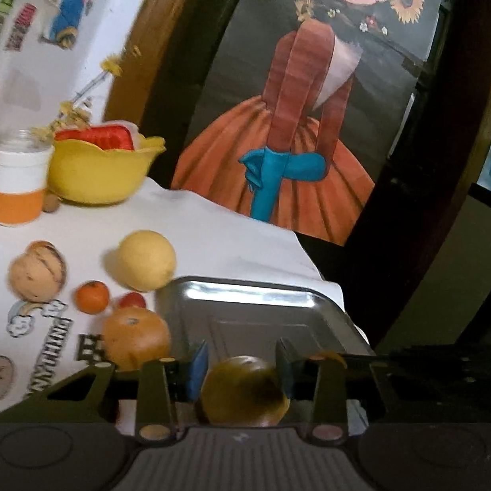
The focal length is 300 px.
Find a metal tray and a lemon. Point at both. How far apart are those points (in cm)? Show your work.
Metal tray: at (258, 314), depth ≈ 29.9 cm
Lemon: at (145, 260), depth ≈ 24.6 cm
Offset across the image ≈ 11.3 cm
Depth offset = 29.9 − 24.6 = 5.3 cm
Total distance = √(offset across the image² + depth offset²) = √(11.3² + 5.3²) = 12.5 cm
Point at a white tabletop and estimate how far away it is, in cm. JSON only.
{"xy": [222, 238], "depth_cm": 44.1}
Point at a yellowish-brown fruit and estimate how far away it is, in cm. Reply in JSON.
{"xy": [244, 393], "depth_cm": 13.1}
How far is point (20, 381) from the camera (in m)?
0.140
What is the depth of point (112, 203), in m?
0.412
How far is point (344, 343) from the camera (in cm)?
29.6
